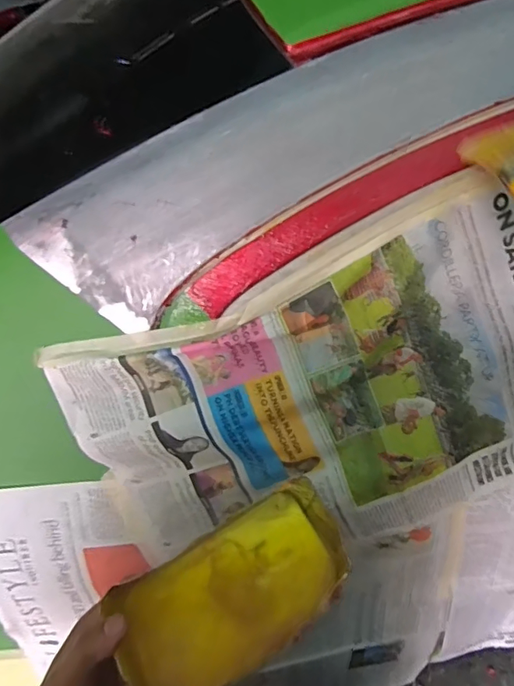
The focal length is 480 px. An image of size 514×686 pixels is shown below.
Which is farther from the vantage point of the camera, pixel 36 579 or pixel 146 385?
pixel 36 579

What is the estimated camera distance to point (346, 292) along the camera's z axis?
410 millimetres

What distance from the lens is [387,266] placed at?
397 mm

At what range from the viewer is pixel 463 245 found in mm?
388

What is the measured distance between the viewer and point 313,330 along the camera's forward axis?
0.43 metres

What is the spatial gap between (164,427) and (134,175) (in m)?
0.22

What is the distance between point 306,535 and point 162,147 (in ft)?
1.18

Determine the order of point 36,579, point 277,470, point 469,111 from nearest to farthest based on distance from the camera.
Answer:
point 469,111, point 277,470, point 36,579

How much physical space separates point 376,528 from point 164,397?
25.2 centimetres

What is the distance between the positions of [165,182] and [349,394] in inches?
9.59

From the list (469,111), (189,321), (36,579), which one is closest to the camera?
(469,111)

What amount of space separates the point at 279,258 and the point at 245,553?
0.869ft

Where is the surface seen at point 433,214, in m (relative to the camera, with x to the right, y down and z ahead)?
(0.145, -0.106, 0.377)

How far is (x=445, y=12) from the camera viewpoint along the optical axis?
33.9cm

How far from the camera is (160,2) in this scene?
57.3cm

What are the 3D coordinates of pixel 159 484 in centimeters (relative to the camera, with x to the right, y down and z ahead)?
(-9.2, 13.5, 49.3)

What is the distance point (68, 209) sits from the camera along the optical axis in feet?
1.33

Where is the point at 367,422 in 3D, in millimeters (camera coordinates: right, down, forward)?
(105, 75, 453)

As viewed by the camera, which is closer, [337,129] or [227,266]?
[337,129]

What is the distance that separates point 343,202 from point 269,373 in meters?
0.16

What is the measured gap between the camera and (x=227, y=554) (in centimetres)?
45.3

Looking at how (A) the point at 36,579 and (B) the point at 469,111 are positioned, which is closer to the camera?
(B) the point at 469,111

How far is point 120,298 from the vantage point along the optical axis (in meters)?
0.42
